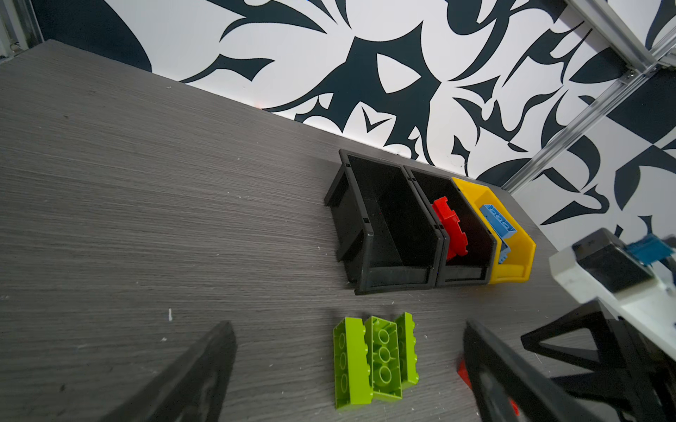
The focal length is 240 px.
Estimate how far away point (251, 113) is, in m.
0.454
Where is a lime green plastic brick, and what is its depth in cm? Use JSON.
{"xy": [350, 366], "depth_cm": 20.4}
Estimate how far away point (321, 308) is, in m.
0.261
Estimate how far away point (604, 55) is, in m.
0.622
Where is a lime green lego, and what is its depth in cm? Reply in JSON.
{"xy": [405, 321], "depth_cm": 26.5}
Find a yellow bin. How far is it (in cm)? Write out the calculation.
Location: (512, 271)
Opposite edges: (485, 186), (518, 282)
Size in the image = √((518 - 485)² + (282 - 186)²) = 102 px
True size ≈ 18.4 cm
Distance from the camera = focal length · true size / size in the image = 240 · 18.4 / 102 = 43.3 cm
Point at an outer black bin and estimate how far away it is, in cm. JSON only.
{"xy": [390, 241], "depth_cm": 37.7}
